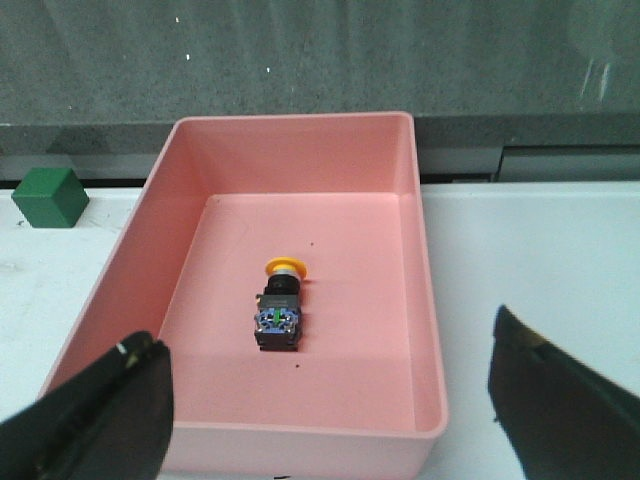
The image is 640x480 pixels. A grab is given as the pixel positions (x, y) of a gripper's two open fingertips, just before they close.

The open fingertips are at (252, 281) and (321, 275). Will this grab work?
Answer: Yes

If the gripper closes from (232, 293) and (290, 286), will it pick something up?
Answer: No

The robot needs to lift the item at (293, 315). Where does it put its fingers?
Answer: [[248, 310], [314, 311]]

